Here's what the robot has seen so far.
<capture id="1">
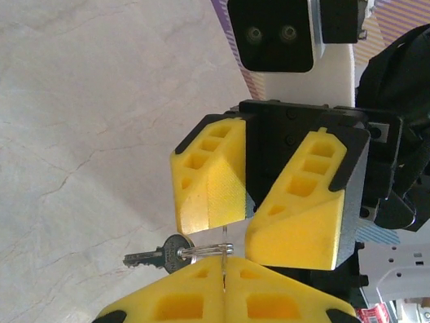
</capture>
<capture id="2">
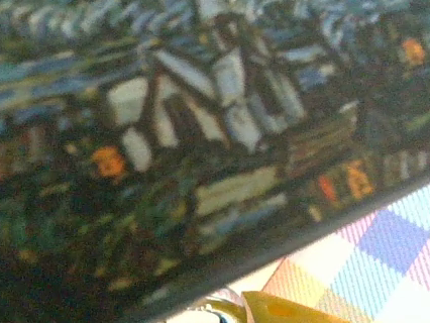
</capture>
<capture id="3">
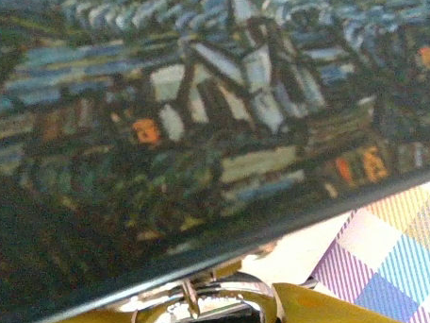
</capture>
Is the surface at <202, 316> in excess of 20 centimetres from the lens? No.
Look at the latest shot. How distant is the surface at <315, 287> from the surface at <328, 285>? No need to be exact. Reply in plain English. Roughly 3 centimetres in a straight line.
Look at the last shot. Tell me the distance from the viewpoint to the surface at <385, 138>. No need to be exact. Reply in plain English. I'd estimate 5 centimetres.
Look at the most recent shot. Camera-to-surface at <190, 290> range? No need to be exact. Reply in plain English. That's 6 centimetres.
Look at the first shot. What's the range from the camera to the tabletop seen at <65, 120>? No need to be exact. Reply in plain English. Approximately 28 centimetres.
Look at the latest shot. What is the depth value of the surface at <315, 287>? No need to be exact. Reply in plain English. About 75 centimetres.
